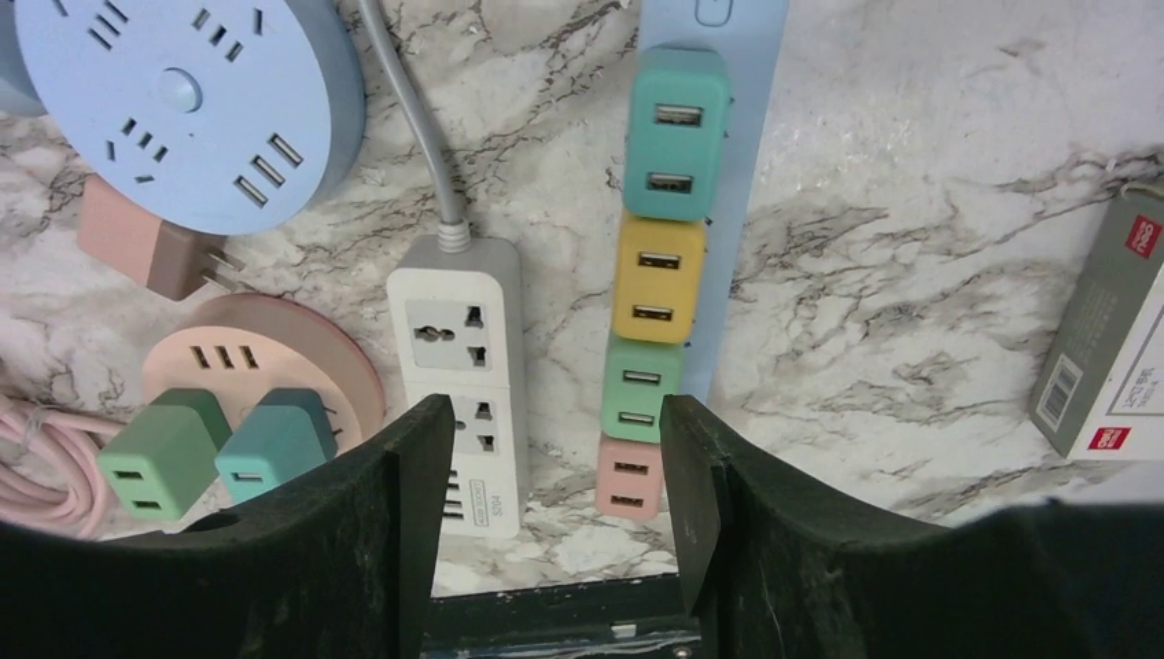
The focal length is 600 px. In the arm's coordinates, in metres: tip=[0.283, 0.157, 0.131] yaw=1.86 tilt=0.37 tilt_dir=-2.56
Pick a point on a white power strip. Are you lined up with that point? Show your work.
White power strip: at (455, 291)
Spot straight below the gripper: (598, 237)
Gap right in the image ≈ -0.054 m
Gap up in the image ≈ -0.013 m
Image right, in the arm's axes = (cos(yaw), sin(yaw)) = (cos(1.86), sin(1.86)) = (-0.285, 0.958)
Image up, in the arm's axes = (-sin(yaw), cos(yaw)) = (-0.958, -0.285)
Move = gap right * image right + gap up * image up = -0.054 * (-0.285, 0.958) + (-0.013) * (-0.958, -0.285) = (0.028, -0.048) m
New position = tip + move = (0.283, 0.157) + (0.028, -0.048) = (0.311, 0.109) m
Distance to move = sqrt(0.028^2 + (-0.048)^2) = 0.056 m
Lined up (within 0.02 m)? 0.056 >= 0.02, so no
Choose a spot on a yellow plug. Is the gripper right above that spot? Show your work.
Yellow plug: at (660, 243)
Spot straight below the gripper: (598, 237)
Gap right in the image ≈ 0.025 m
Gap up in the image ≈ 0.027 m
Image right, in the arm's axes = (cos(yaw), sin(yaw)) = (cos(1.86), sin(1.86)) = (-0.285, 0.958)
Image up, in the arm's axes = (-sin(yaw), cos(yaw)) = (-0.958, -0.285)
Move = gap right * image right + gap up * image up = 0.025 * (-0.285, 0.958) + 0.027 * (-0.958, -0.285) = (-0.033, 0.016) m
New position = tip + move = (0.283, 0.157) + (-0.033, 0.016) = (0.250, 0.173) m
Distance to move = sqrt((-0.033)^2 + 0.016^2) = 0.037 m
Lined up (within 0.02 m)? 0.037 >= 0.02, so no
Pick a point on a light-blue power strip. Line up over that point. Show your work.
Light-blue power strip: at (729, 35)
Spot straight below the gripper: (598, 237)
Gap right in the image ≈ 0.043 m
Gap up in the image ≈ 0.079 m
Image right, in the arm's axes = (cos(yaw), sin(yaw)) = (cos(1.86), sin(1.86)) = (-0.285, 0.958)
Image up, in the arm's axes = (-sin(yaw), cos(yaw)) = (-0.958, -0.285)
Move = gap right * image right + gap up * image up = 0.043 * (-0.285, 0.958) + 0.079 * (-0.958, -0.285) = (-0.088, 0.019) m
New position = tip + move = (0.283, 0.157) + (-0.088, 0.019) = (0.195, 0.176) m
Distance to move = sqrt((-0.088)^2 + 0.019^2) = 0.090 m
Lined up already (within 0.02 m)? 0.090 >= 0.02, so no
